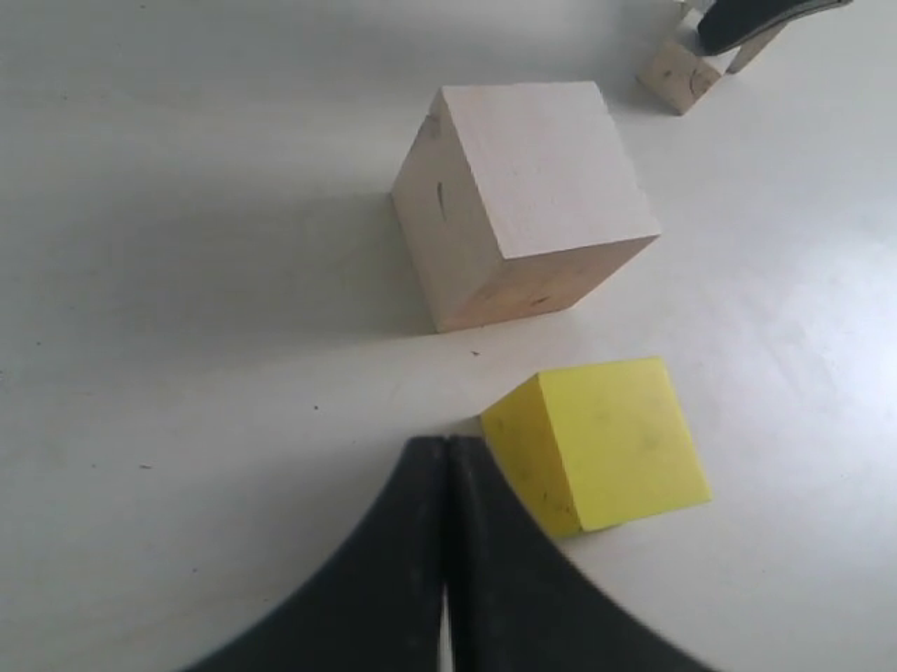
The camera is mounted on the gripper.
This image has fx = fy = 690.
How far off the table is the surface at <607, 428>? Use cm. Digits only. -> 6.1
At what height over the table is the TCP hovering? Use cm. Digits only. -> 17.1
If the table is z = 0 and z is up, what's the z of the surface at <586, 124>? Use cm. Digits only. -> 8.0
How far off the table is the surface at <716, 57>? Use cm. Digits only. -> 3.8
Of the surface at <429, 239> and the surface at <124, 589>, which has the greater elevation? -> surface at <429, 239>
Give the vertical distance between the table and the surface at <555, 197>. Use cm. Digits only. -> 8.0
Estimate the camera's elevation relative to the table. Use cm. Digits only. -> 28.6
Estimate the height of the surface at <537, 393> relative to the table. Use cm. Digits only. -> 5.8
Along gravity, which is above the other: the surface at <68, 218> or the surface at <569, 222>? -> surface at <569, 222>
